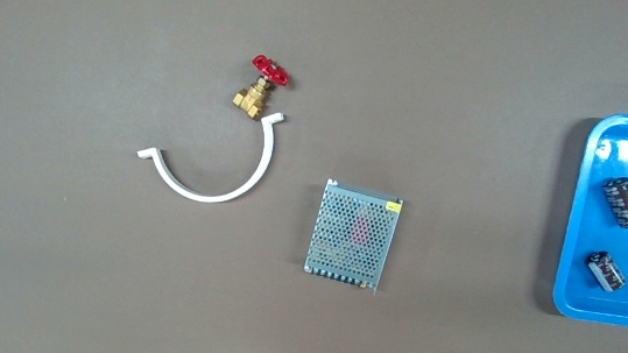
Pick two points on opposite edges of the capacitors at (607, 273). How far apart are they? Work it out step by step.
Actual size ≈ 5.7 cm
Opposite edges: (594, 253), (618, 290)
Size in pixels = √((618 − 594)² + (290 − 253)²) = 44 px
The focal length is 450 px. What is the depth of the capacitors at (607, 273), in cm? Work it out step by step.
Depth = focal length × actual size / size in pixels = 450 × 5.7 / 44 = 58.3 cm
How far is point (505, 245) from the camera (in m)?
0.61
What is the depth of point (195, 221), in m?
0.63
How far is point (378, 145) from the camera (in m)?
0.60
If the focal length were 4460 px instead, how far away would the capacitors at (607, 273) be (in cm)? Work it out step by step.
Depth = focal length × actual size / size in pixels = 4460 × 5.7 / 44 = 577.8 cm
